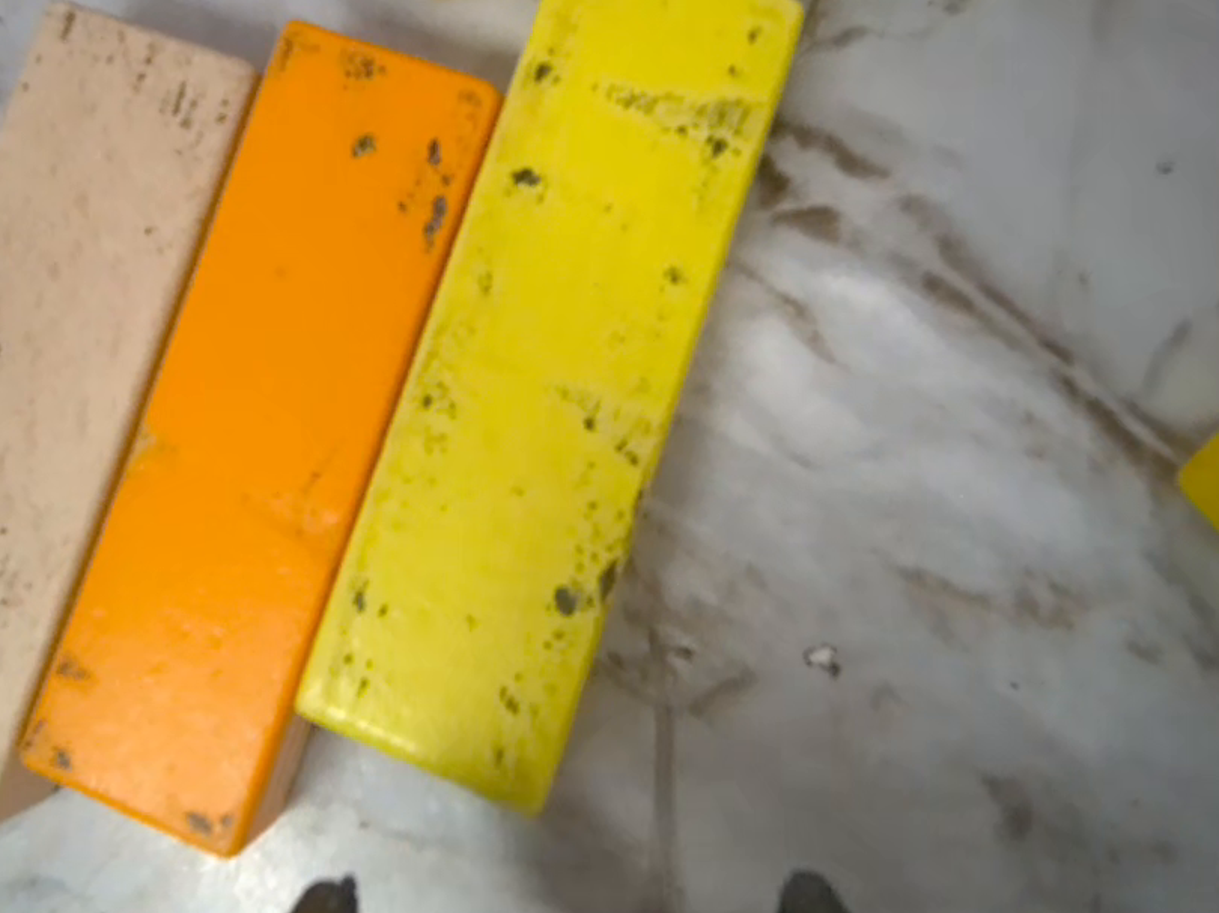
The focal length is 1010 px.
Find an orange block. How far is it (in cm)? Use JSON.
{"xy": [262, 432], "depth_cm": 11.9}
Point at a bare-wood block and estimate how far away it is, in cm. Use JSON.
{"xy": [23, 418], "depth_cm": 12.2}
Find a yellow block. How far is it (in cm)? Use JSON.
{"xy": [551, 369], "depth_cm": 11.5}
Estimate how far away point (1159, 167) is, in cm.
12.2
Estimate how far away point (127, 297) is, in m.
0.12
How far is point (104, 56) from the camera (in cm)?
12.5
